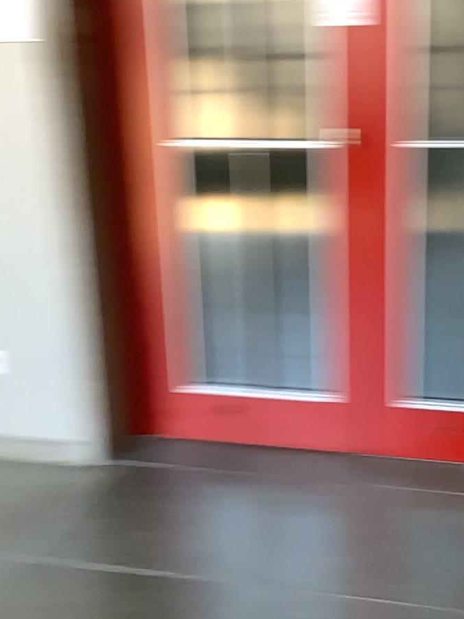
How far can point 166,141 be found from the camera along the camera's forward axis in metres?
3.61

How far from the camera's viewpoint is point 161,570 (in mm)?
3083

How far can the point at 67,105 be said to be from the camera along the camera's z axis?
12.2 feet

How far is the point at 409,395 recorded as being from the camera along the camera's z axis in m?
3.70

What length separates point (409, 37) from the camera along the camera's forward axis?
132 inches

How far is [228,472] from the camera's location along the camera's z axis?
3.70 metres

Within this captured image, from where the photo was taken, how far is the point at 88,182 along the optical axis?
3.71 meters

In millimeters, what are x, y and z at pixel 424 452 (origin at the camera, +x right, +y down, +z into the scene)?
(655, 484, 3703)

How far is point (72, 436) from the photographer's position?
3.94 meters

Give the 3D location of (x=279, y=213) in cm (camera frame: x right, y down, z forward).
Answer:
(16, -31, 363)

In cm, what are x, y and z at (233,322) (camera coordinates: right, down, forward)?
(1, 5, 386)

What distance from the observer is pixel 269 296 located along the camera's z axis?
3.78 meters
